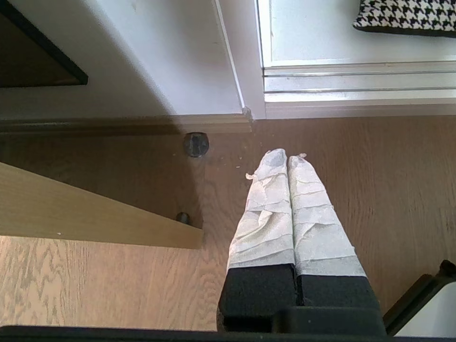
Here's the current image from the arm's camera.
To grasp the dark round floor stop, the gripper must open about 63 millimetres.
The distance from the camera to the door track is 685 millimetres.
Measured in 3D, the distance from the light wooden board to the dark round floor stop is 522 millimetres.
